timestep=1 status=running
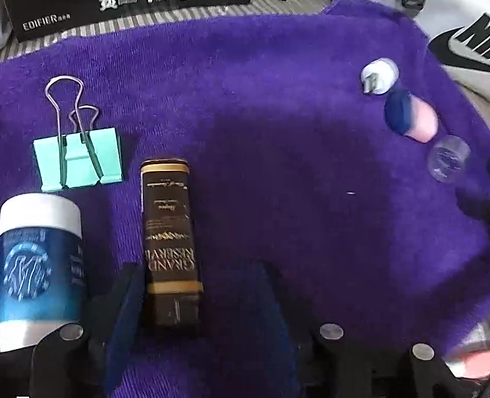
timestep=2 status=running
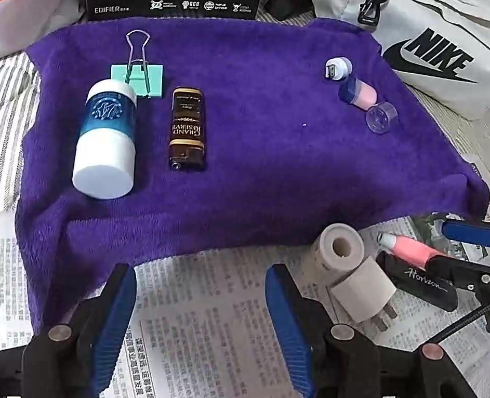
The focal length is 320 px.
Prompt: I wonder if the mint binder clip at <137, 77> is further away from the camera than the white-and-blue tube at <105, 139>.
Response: Yes

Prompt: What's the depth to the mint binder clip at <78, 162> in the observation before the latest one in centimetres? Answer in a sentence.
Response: Seen from the camera, the mint binder clip at <78, 162> in the observation before the latest one lies at a depth of 13.4 centimetres.

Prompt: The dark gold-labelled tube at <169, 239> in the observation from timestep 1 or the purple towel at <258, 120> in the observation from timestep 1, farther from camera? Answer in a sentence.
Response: Looking at the dark gold-labelled tube at <169, 239> in the observation from timestep 1 and the purple towel at <258, 120> in the observation from timestep 1, the one further back is the purple towel.

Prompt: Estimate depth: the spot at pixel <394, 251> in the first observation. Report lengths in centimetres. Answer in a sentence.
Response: Measured from the camera, the spot at pixel <394, 251> in the first observation is 15.8 centimetres away.

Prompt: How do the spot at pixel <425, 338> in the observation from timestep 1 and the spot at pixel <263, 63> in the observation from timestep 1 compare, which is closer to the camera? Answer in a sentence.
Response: From the camera's viewpoint, the closer of the spot at pixel <425, 338> in the observation from timestep 1 and the spot at pixel <263, 63> in the observation from timestep 1 is the spot at pixel <425, 338> in the observation from timestep 1.

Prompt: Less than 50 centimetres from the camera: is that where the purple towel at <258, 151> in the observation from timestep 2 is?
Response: Yes

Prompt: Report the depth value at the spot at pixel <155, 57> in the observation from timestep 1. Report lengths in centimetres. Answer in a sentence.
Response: Measured from the camera, the spot at pixel <155, 57> in the observation from timestep 1 is 16.6 centimetres away.

